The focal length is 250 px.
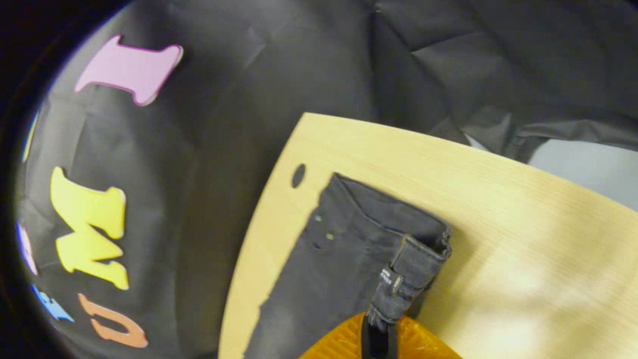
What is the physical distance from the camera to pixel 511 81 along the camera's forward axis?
567 mm

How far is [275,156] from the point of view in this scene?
680mm

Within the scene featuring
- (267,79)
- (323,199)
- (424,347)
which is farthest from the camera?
(267,79)

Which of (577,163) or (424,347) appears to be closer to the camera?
(424,347)

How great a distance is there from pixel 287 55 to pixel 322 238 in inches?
21.32

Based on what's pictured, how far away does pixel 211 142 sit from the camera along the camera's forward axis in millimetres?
575

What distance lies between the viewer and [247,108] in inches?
23.66

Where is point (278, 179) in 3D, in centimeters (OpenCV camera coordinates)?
(-10.2, -0.1, 59.7)

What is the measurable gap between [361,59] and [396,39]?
15.2cm

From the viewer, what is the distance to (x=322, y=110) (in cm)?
68.4

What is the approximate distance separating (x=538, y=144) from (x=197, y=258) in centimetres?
125.3

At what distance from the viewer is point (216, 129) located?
574 millimetres

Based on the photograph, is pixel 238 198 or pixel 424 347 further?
pixel 238 198

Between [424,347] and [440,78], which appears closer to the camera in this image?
[424,347]

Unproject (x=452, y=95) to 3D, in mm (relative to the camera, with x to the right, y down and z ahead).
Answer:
(459, -371, 750)

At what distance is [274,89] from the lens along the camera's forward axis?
0.611m

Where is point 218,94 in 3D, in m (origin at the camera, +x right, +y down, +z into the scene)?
(-0.264, -0.247, 0.546)

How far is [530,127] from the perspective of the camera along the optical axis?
639 mm

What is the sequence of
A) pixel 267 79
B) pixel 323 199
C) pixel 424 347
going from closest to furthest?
pixel 424 347 < pixel 323 199 < pixel 267 79

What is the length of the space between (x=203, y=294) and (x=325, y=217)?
628 mm

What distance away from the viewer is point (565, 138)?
20.64 inches

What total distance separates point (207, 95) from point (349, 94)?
400mm

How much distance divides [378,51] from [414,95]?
0.785 feet
